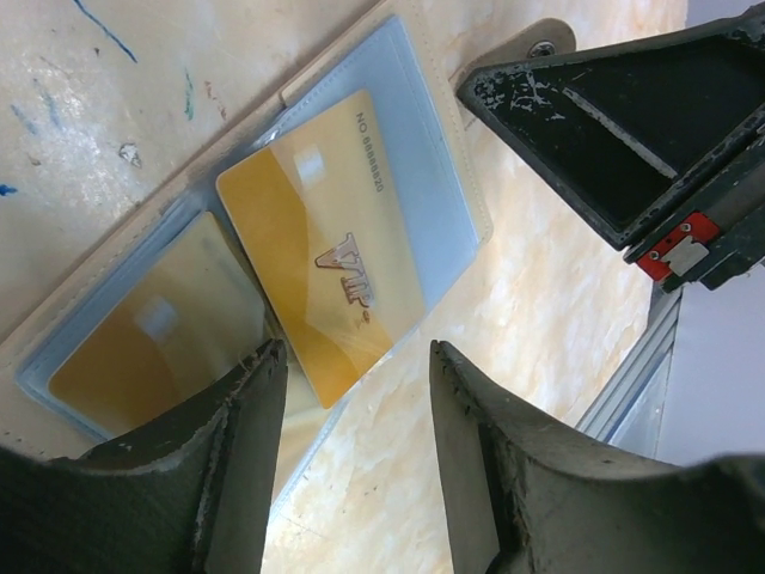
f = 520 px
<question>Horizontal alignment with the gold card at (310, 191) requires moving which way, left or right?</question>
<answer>Should be left.</answer>
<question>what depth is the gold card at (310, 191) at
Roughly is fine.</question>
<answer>The camera is 0.14 metres from the gold card at (310, 191).</answer>
